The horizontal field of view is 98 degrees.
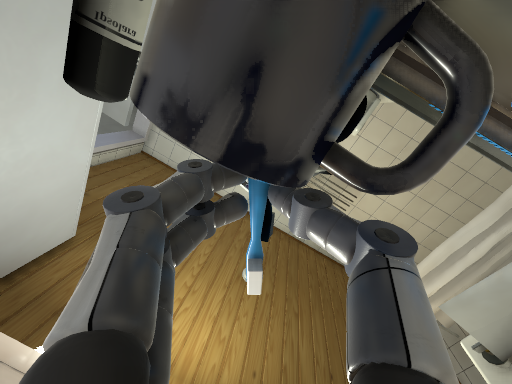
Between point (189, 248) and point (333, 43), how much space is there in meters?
0.09

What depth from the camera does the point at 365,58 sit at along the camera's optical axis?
6.0cm

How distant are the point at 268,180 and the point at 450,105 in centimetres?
6.5

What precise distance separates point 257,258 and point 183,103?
11.5 cm

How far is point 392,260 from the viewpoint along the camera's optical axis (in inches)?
2.71

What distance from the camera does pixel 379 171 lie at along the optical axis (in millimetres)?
83

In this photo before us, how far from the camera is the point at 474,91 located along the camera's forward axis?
67 millimetres

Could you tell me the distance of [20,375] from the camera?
35.9cm

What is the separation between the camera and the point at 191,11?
5.4 cm

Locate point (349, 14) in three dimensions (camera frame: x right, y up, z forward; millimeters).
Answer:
(22, 41, 52)

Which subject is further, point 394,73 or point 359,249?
point 394,73

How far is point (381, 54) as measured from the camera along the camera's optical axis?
6.4 centimetres

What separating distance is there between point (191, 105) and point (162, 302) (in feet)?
0.20

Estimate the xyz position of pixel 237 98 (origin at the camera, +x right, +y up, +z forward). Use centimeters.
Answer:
(-0.5, 2.4, 5.7)

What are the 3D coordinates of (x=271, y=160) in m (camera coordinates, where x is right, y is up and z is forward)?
(0.005, 0.009, 0.066)

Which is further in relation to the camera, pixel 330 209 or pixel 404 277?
pixel 330 209

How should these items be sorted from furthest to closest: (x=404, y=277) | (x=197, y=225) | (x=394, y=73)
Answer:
(x=394, y=73) > (x=197, y=225) > (x=404, y=277)

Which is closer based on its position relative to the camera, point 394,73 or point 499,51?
point 499,51

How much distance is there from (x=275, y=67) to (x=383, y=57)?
0.119ft

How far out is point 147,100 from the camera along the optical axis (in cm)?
6.5

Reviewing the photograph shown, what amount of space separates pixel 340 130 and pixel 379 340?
0.205 ft

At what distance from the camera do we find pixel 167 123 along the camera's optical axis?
63mm

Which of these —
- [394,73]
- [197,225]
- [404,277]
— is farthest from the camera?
[394,73]
